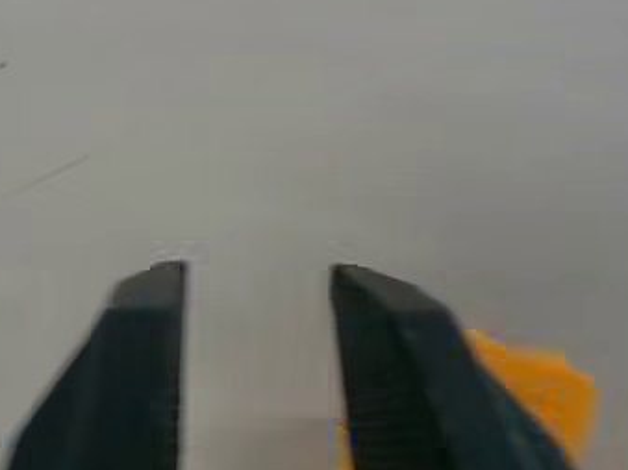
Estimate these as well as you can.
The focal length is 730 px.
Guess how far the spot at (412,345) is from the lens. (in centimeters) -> 7.3 cm
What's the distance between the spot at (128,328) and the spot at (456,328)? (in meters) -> 0.033 m
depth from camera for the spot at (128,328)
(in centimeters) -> 7.3 cm
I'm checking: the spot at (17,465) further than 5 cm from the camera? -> yes
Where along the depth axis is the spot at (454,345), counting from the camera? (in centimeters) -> 7.4 cm
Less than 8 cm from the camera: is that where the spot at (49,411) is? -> yes
